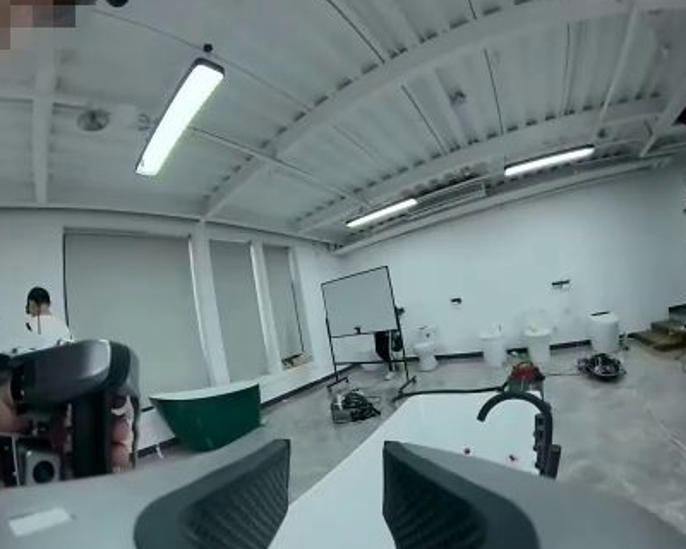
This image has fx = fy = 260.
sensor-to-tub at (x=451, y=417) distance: 1.35 m.
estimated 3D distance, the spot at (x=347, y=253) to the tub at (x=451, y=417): 5.08 m.
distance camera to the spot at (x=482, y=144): 3.04 m.
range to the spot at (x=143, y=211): 2.67 m.
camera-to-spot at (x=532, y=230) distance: 4.03 m.
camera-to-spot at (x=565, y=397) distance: 2.00 m.
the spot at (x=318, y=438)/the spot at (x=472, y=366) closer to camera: The spot at (x=318, y=438).
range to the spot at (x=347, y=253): 6.22 m.
